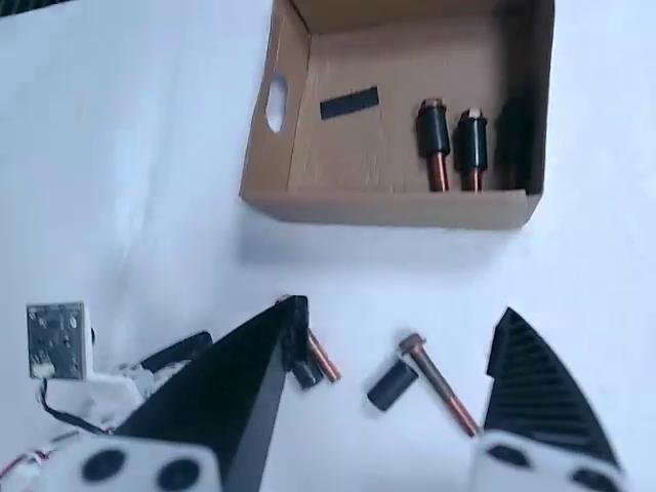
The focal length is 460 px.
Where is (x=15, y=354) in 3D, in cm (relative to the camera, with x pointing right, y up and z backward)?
(-29.9, -10.1, -43.1)

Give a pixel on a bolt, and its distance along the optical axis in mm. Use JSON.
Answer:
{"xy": [439, 387], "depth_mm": 296}

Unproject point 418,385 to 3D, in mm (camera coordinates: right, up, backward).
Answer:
(55, -93, -309)

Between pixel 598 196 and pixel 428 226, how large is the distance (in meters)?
0.109

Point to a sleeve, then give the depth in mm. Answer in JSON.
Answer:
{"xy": [387, 387], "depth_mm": 304}

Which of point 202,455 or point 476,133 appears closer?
point 202,455

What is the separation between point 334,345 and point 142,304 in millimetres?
177

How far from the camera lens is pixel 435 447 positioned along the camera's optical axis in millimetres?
297

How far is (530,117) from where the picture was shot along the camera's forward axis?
1.008ft

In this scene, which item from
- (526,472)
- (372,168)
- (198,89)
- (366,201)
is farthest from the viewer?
(198,89)

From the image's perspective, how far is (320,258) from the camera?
13.89 inches

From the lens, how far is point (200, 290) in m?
0.381

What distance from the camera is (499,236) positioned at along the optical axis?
1.032 ft

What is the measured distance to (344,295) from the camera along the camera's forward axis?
1.114ft

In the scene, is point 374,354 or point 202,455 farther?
point 374,354

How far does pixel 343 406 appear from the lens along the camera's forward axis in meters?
0.322

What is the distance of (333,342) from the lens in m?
0.334

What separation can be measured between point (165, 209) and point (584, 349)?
0.345 m

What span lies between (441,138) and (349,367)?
175 mm
